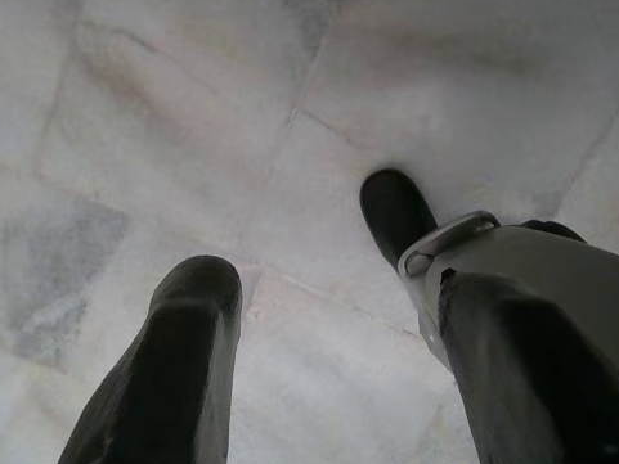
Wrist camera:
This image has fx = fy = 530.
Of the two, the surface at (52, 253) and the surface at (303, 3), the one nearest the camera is the surface at (303, 3).
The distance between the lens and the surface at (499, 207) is 24.3 inches.
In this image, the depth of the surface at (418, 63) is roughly 23.1 inches.
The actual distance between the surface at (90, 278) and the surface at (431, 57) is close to 20.0 inches.
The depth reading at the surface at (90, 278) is 26.5 inches.
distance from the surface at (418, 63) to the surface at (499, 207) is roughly 7.6 inches
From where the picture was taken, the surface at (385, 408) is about 26.6 inches away.
